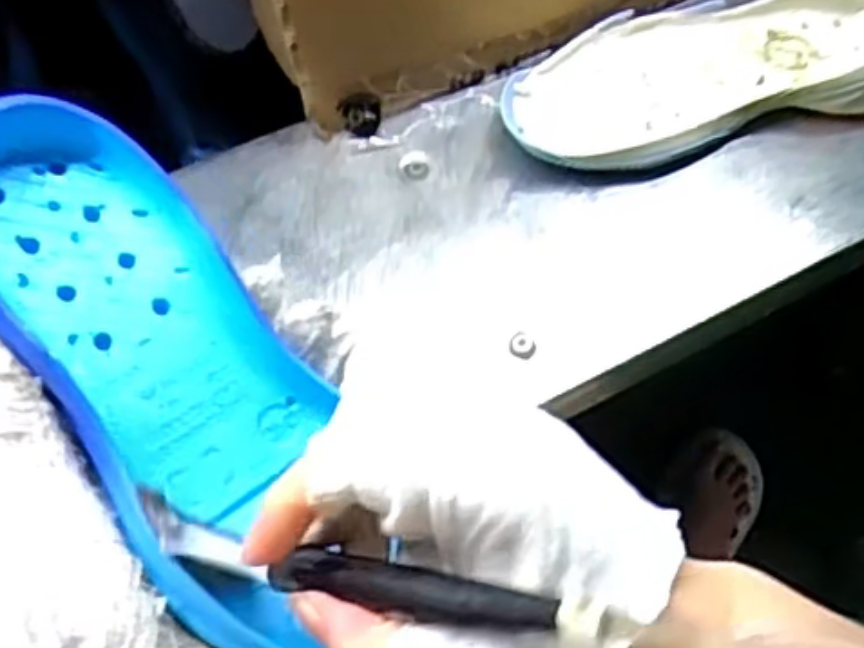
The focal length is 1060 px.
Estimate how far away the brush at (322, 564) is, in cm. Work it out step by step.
Opposite edges: (145, 516), (556, 628)
True size parallel to the image plane ~ 11.9 cm
Apparent size = sqrt((556 - 145)**2 + (628 - 516)**2) = 426 px
Depth = focal length * true size / apparent size = 1060 * 11.9 / 426 = 29.6 cm
